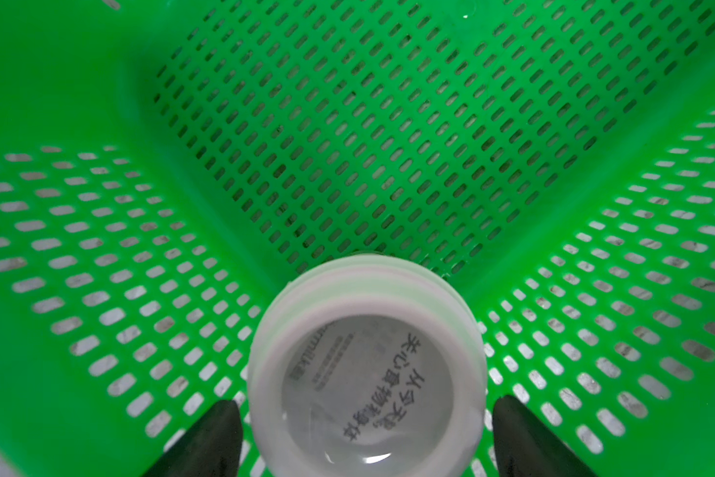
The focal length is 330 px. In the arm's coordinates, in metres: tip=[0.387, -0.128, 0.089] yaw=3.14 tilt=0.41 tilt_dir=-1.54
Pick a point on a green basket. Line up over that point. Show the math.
Green basket: at (54, 74)
Going straight down, the gripper lands at: (366, 407)
Offset right in the picture ≈ -0.122 m
Offset up in the picture ≈ 0.106 m
Picture right, in the arm's axes = (cos(yaw), sin(yaw)) = (cos(3.14), sin(3.14)) = (-1.000, 0.002)
Picture up, in the arm's axes = (-sin(yaw), cos(yaw)) = (-0.002, -1.000)
Move = offset right × picture right + offset up × picture up = -0.122 × (-1.000, 0.002) + 0.106 × (-0.002, -1.000) = (0.122, -0.106) m
New position = tip + move = (0.387, -0.128) + (0.122, -0.106) = (0.509, -0.234) m
Distance to move = √(0.122² + (-0.106)²) = 0.162 m
Lined up before moving (within 0.02 m)? 0.162 ≥ 0.02, so no
